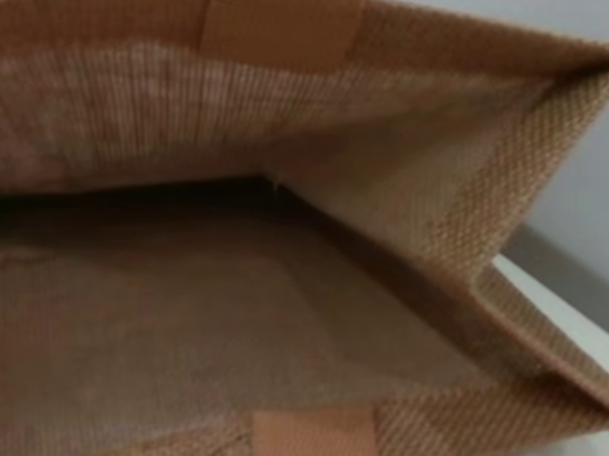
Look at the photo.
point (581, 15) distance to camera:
359 mm
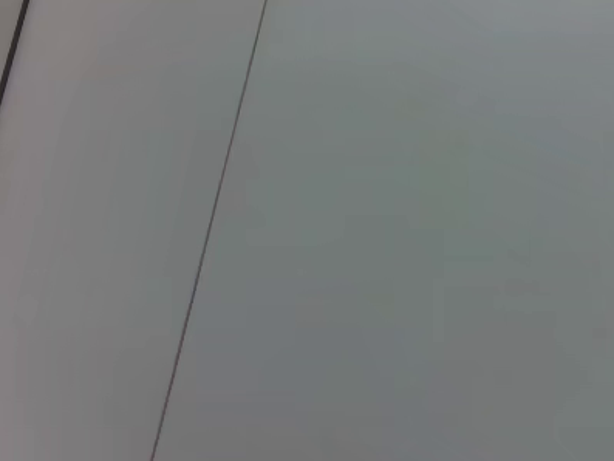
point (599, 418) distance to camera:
443 mm
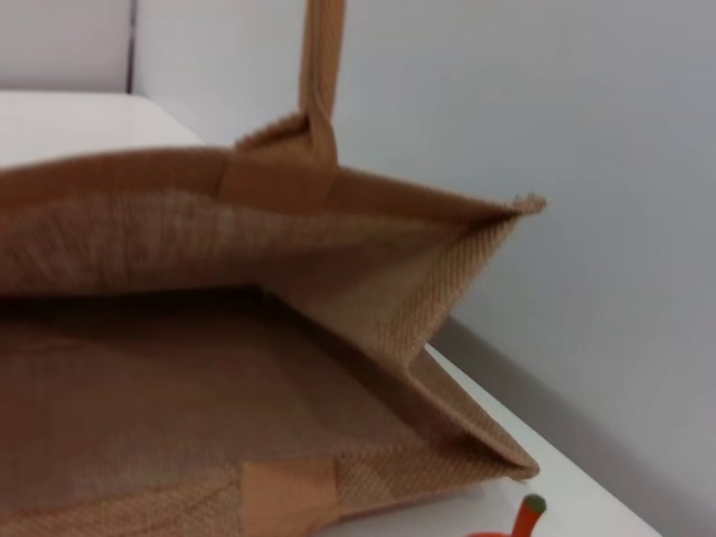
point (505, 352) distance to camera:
422 mm
